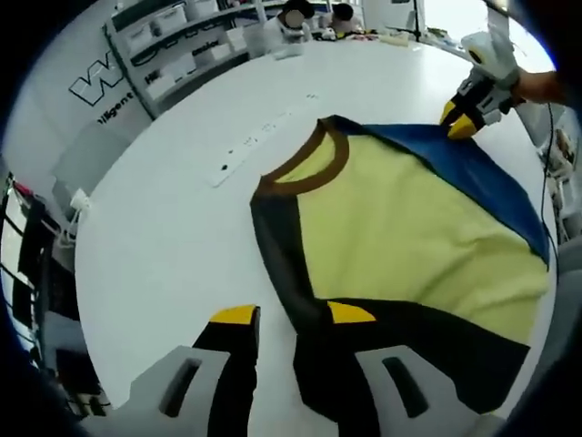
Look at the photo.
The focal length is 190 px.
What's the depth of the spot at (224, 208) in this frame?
About 223mm.
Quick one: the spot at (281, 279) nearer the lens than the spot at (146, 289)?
yes
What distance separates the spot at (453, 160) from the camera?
The camera is 190mm from the spot at (453, 160).
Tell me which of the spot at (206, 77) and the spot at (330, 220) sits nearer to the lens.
Pretty sure it's the spot at (330, 220).
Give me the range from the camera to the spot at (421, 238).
I'd say 154mm.
